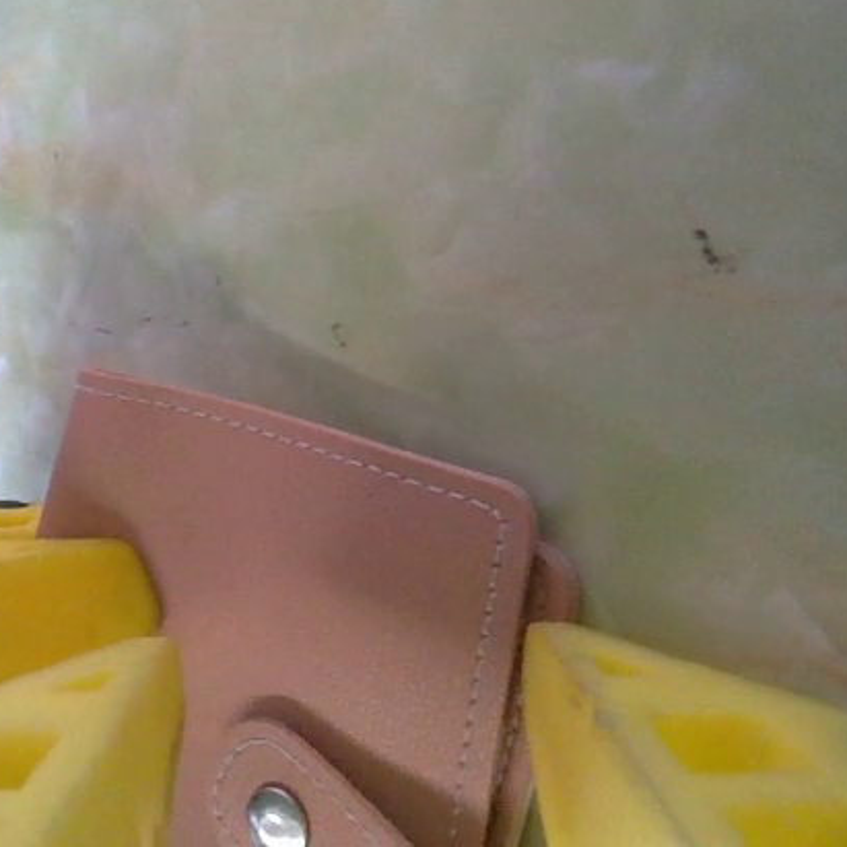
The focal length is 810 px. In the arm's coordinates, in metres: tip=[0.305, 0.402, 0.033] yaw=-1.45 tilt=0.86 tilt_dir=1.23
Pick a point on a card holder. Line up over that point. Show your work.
Card holder: pixel (332, 561)
Spot straight below the gripper: (399, 645)
Error right in the image ≈ -0.010 m
Error up in the image ≈ 0.008 m
Image right, in the arm's axes = (cos(yaw), sin(yaw)) = (cos(-1.45), sin(-1.45)) = (0.121, -0.993)
Image up, in the arm's axes = (-sin(yaw), cos(yaw)) = (0.993, 0.121)
Move = error right × image right + error up × image up = -0.010 × (0.121, -0.993) + 0.008 × (0.993, 0.121) = (0.007, 0.011) m
Goal = tip + move = (0.305, 0.402) + (0.007, 0.011) = (0.312, 0.413) m
Distance to move = √(0.007² + 0.011²) = 0.013 m
Lined up already (within 0.02 m)? 0.013 < 0.02, so yes
